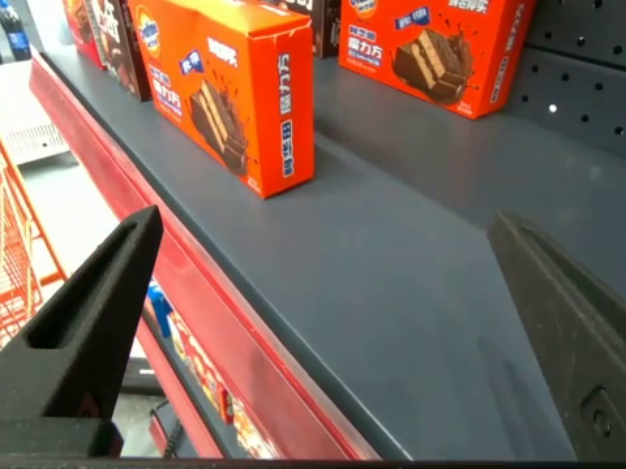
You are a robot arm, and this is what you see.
Along the viewing direction, how far away is the point at column 425, row 326? [cm]
20

Estimate how far from the lens the point at column 219, row 239 is. [cm]
25

the camera and the point at column 24, row 369 less than 9.3 cm apart?
yes

Which is the more faraway one, the point at column 488, row 404 or the point at column 427, row 176?
point at column 427, row 176

How far away from the viewer does the point at column 539, row 93 sit? [cm]
36

In the actual world, the point at column 219, row 239 is how far from the point at column 488, row 404? [cm]
16

